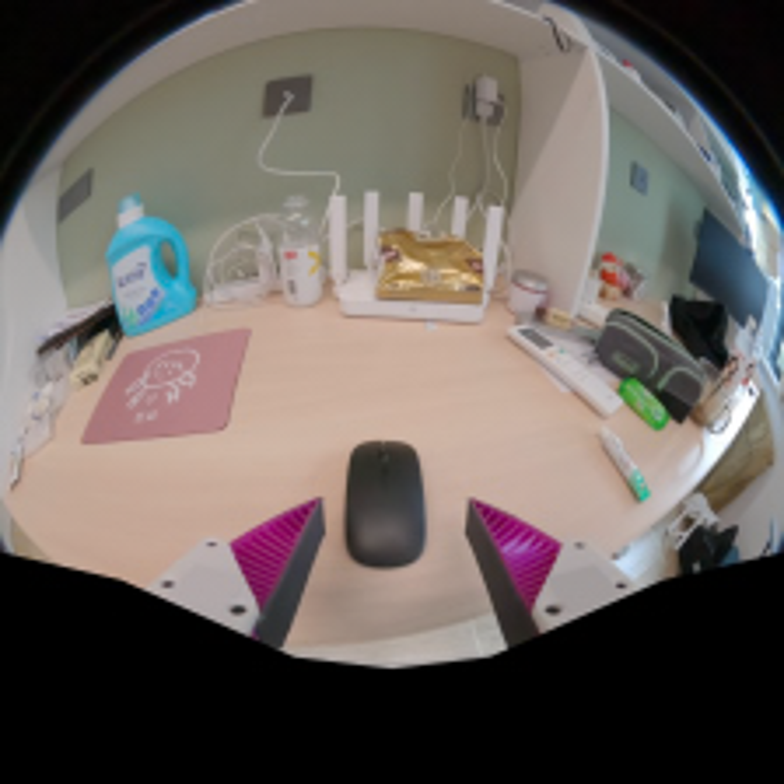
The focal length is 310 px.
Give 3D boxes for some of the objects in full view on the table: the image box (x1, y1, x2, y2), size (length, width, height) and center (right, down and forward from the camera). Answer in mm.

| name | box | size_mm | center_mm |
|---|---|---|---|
| black computer mouse | [346, 441, 424, 567] | [98, 56, 25] | [-6, 84, 220] |

